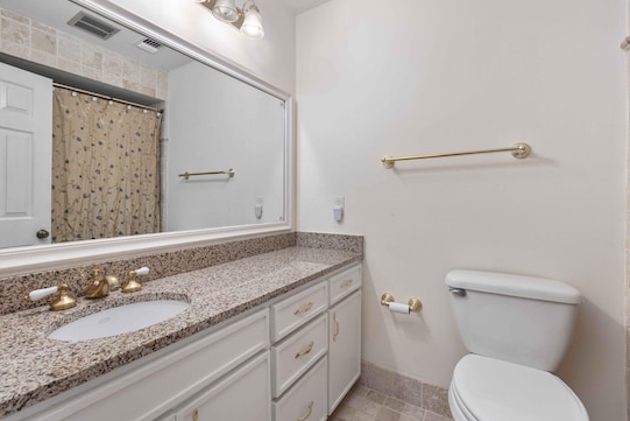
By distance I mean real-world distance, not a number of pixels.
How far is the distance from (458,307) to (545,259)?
17.4 inches

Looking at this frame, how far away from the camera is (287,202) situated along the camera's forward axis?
1950 millimetres

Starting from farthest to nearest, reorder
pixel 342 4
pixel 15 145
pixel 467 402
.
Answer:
1. pixel 342 4
2. pixel 467 402
3. pixel 15 145

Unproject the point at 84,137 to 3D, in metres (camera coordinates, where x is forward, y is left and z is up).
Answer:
(1.03, 0.87, 0.28)

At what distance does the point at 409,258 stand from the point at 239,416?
1.13m

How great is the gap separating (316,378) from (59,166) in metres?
1.33

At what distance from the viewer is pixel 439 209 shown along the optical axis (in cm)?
157

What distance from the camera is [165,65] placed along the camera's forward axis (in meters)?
1.24

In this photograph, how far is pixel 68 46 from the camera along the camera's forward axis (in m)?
0.95

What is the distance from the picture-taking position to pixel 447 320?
5.17ft

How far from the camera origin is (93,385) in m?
0.59

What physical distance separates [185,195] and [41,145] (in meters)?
0.56

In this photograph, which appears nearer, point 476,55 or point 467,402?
point 467,402

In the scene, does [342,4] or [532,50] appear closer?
[532,50]

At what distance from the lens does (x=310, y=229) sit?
1985mm

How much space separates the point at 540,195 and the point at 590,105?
1.36 feet

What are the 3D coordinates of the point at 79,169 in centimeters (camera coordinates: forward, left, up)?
(102, 87, 15)

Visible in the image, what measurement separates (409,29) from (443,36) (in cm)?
19

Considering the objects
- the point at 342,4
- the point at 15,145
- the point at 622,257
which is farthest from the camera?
the point at 342,4

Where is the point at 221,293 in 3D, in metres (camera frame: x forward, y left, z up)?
(1.01, 0.33, -0.29)

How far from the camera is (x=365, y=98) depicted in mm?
1752

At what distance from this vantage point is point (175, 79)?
50.6 inches

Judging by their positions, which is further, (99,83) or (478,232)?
(478,232)
